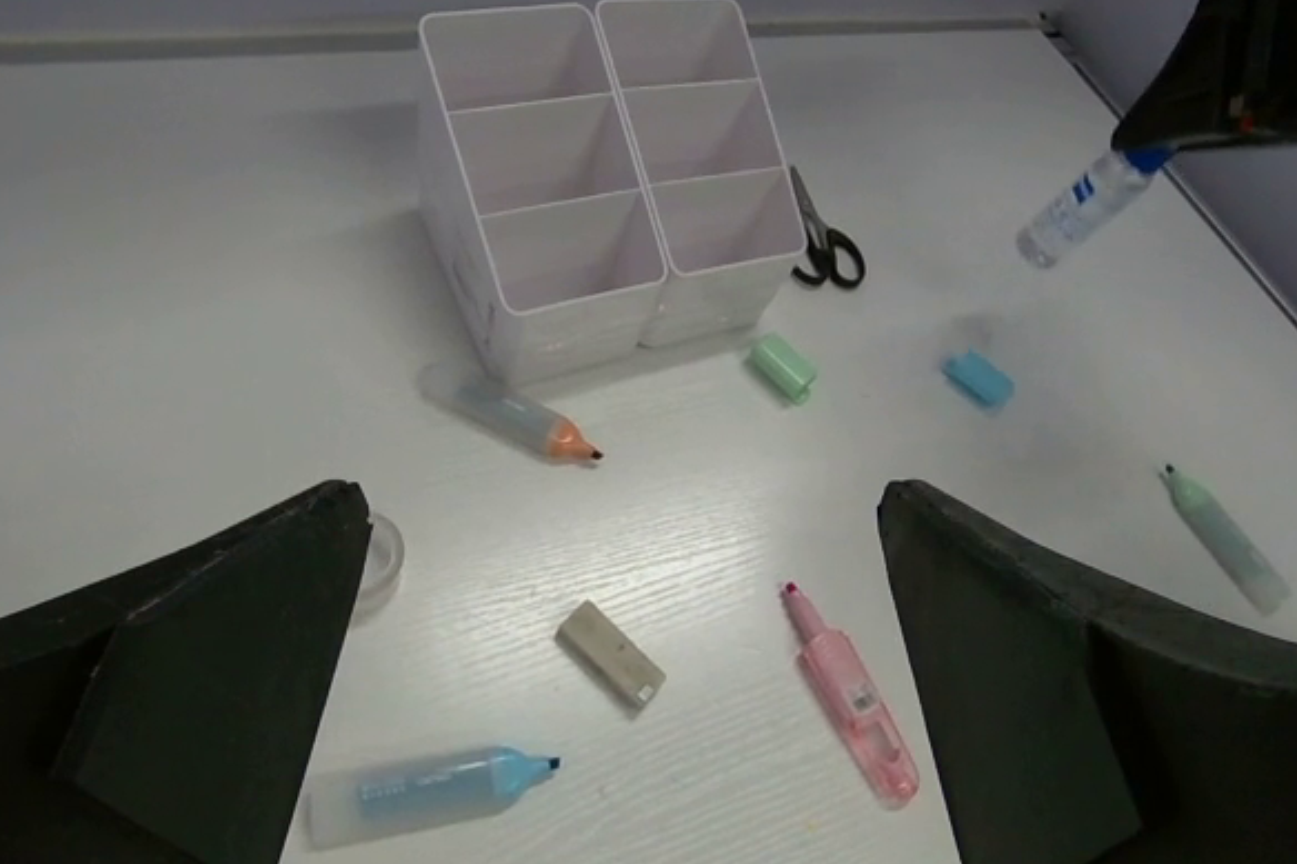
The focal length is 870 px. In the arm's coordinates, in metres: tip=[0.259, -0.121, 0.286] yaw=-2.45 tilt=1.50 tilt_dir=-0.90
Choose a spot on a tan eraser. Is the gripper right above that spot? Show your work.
Tan eraser: pixel (587, 631)
Spot straight below the gripper: (490, 792)
Error right in the image ≈ 0.039 m
Error up in the image ≈ 0.073 m
Image right, in the arm's axes = (cos(yaw), sin(yaw)) = (cos(-2.45), sin(-2.45)) = (-0.770, -0.638)
Image up, in the arm's axes = (-sin(yaw), cos(yaw)) = (0.638, -0.770)
Move = error right · image right + error up · image up = 0.039 · (-0.770, -0.638) + 0.073 · (0.638, -0.770) = (0.017, -0.081) m
Goal = tip + move = (0.259, -0.121) + (0.017, -0.081) = (0.276, -0.202) m
Distance to move = √(0.017² + (-0.081)²) = 0.083 m
Lined up (within 0.02 m)? 0.083 ≥ 0.02, so no
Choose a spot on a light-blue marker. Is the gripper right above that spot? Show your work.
Light-blue marker: pixel (398, 798)
Spot straight below the gripper: (490, 792)
Error right in the image ≈ -0.037 m
Error up in the image ≈ -0.004 m
Image right, in the arm's axes = (cos(yaw), sin(yaw)) = (cos(-2.45), sin(-2.45)) = (-0.770, -0.638)
Image up, in the arm's axes = (-sin(yaw), cos(yaw)) = (0.638, -0.770)
Move = error right · image right + error up · image up = -0.037 · (-0.770, -0.638) + (-0.004) · (0.638, -0.770) = (0.026, 0.027) m
Goal = tip + move = (0.259, -0.121) + (0.026, 0.027) = (0.285, -0.094) m
Distance to move = √(0.026² + 0.027²) = 0.037 m
Lined up (within 0.02 m)? 0.037 ≥ 0.02, so no
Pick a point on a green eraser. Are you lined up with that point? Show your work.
Green eraser: pixel (773, 356)
Spot straight below the gripper: (490, 792)
Error right in the image ≈ 0.143 m
Error up in the image ≈ 0.249 m
Image right, in the arm's axes = (cos(yaw), sin(yaw)) = (cos(-2.45), sin(-2.45)) = (-0.770, -0.638)
Image up, in the arm's axes = (-sin(yaw), cos(yaw)) = (0.638, -0.770)
Move = error right · image right + error up · image up = 0.143 · (-0.770, -0.638) + 0.249 · (0.638, -0.770) = (0.049, -0.283) m
Goal = tip + move = (0.259, -0.121) + (0.049, -0.283) = (0.308, -0.404) m
Distance to move = √(0.049² + (-0.283)²) = 0.287 m
Lined up (within 0.02 m)? 0.287 ≥ 0.02, so no
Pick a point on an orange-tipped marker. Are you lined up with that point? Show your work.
Orange-tipped marker: pixel (474, 394)
Spot straight below the gripper: (490, 792)
Error right in the image ≈ -0.029 m
Error up in the image ≈ 0.198 m
Image right, in the arm's axes = (cos(yaw), sin(yaw)) = (cos(-2.45), sin(-2.45)) = (-0.770, -0.638)
Image up, in the arm's axes = (-sin(yaw), cos(yaw)) = (0.638, -0.770)
Move = error right · image right + error up · image up = -0.029 · (-0.770, -0.638) + 0.198 · (0.638, -0.770) = (0.149, -0.134) m
Goal = tip + move = (0.259, -0.121) + (0.149, -0.134) = (0.408, -0.255) m
Distance to move = √(0.149² + (-0.134)²) = 0.200 m
Lined up (within 0.02 m)? 0.200 ≥ 0.02, so no
